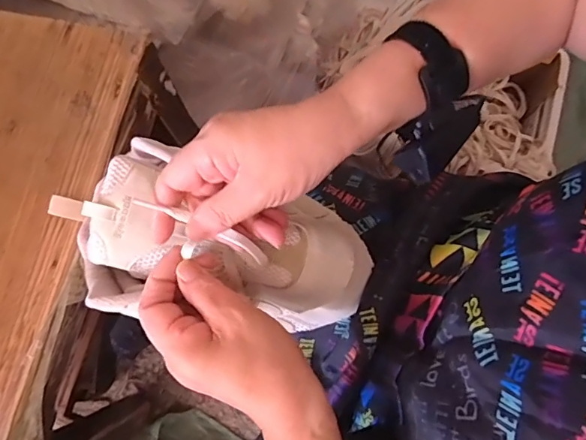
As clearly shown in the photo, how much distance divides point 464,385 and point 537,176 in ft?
1.84

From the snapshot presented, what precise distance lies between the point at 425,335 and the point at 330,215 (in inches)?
5.27

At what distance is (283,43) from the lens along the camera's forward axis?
2.229ft

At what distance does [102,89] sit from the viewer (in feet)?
1.33

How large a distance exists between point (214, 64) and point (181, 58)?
0.134ft

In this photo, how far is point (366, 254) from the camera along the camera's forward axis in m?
0.40

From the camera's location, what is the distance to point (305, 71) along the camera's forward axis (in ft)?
2.72

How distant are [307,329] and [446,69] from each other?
24.2 centimetres

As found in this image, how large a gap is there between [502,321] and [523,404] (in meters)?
0.04

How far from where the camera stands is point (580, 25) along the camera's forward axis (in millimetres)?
337

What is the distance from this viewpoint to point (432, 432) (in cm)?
27.6

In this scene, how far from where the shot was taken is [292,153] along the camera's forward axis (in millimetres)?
275

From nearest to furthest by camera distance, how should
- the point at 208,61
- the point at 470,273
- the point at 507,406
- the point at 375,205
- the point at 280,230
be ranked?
the point at 507,406
the point at 470,273
the point at 280,230
the point at 375,205
the point at 208,61

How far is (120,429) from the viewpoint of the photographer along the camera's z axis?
61.7 cm

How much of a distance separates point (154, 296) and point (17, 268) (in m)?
0.14

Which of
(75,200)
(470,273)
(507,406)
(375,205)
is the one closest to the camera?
(507,406)

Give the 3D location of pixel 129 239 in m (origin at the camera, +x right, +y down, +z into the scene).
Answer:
(-0.119, 0.014, 0.344)

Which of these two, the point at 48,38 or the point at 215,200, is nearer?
the point at 215,200

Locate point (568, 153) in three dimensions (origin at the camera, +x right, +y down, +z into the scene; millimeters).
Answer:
(463, -112, 790)

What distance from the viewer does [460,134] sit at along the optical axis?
0.35 meters

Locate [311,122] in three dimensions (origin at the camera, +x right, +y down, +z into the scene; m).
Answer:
(0.011, -0.057, 0.277)

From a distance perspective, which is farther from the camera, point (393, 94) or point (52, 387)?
point (52, 387)

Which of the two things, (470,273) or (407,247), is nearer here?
(470,273)
